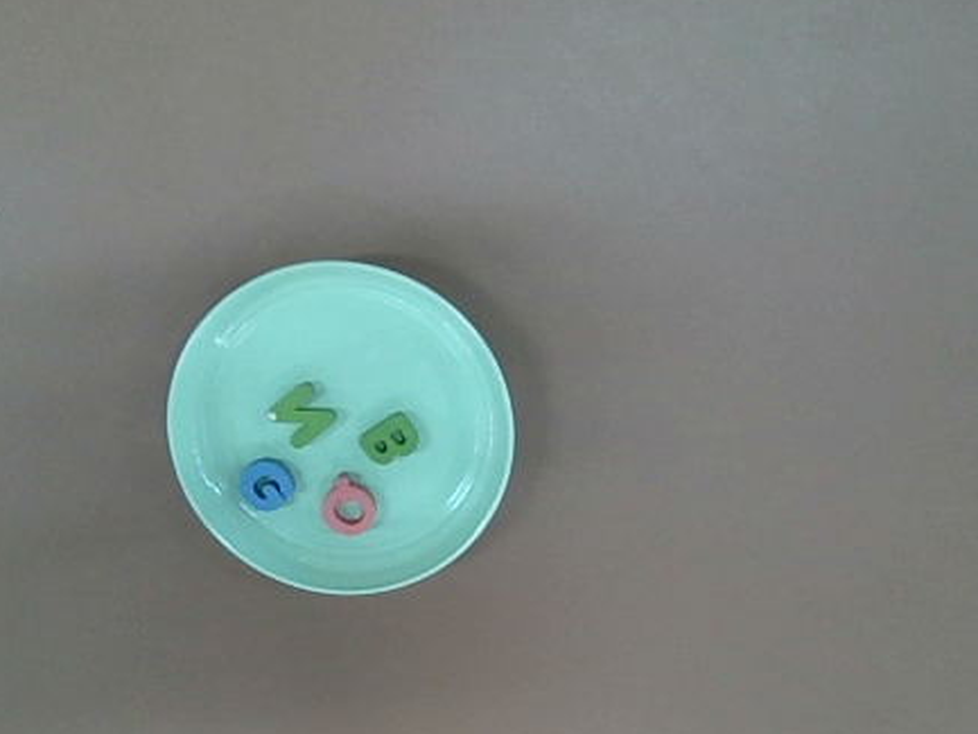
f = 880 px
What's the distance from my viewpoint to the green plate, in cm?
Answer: Approximately 50.4 cm.
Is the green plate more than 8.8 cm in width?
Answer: Yes.
